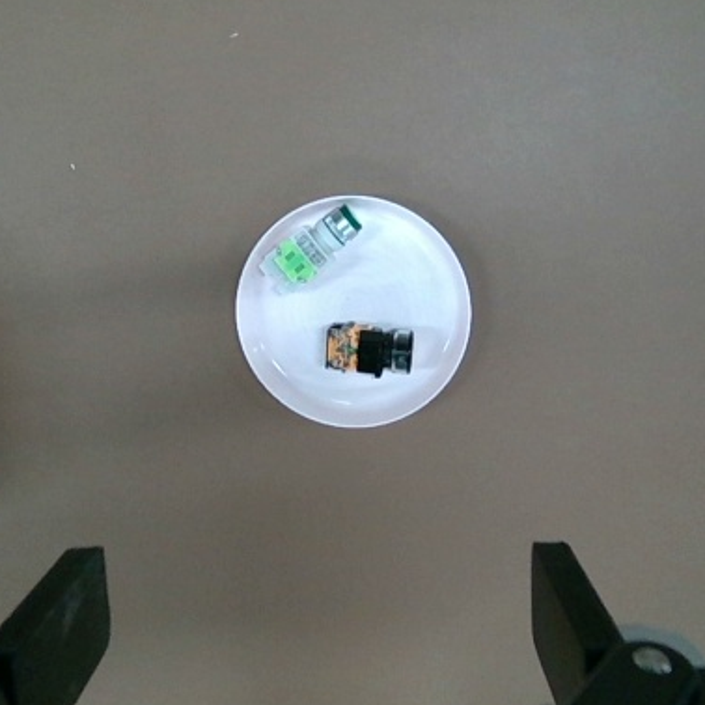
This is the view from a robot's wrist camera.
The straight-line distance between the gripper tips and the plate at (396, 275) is 16.1 inches.
